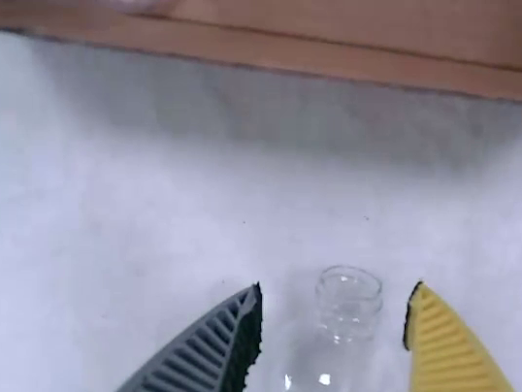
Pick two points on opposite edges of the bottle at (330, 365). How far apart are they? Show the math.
True size ≈ 4.4 cm
Edge pixels: (271, 364), (391, 368)
Size in pixels = sqrt((391 - 271)^2 + (368 - 364)^2) = 120 px
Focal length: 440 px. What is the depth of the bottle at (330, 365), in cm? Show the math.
Distance from the camera = focal length * true size / size in pixels = 440 * 4.4 / 120 = 16.1 cm
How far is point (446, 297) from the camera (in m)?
0.148
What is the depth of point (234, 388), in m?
0.100
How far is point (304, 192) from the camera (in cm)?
13.4
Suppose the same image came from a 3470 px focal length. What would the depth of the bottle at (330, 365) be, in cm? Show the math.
Distance from the camera = focal length * true size / size in pixels = 3470 * 4.4 / 120 = 127.2 cm
